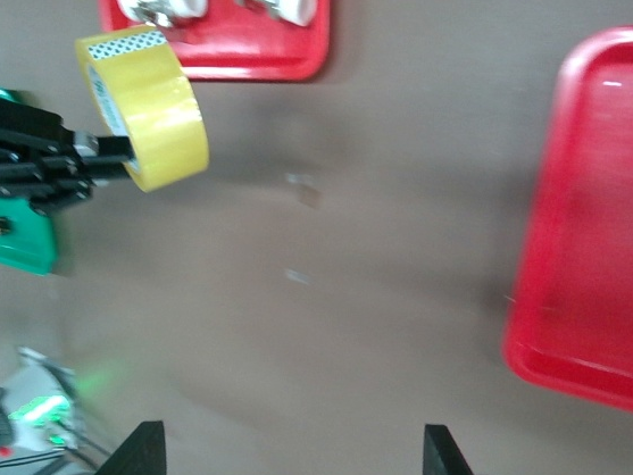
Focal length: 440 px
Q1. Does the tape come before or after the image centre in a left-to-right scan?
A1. before

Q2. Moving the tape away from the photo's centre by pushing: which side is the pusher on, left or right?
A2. right

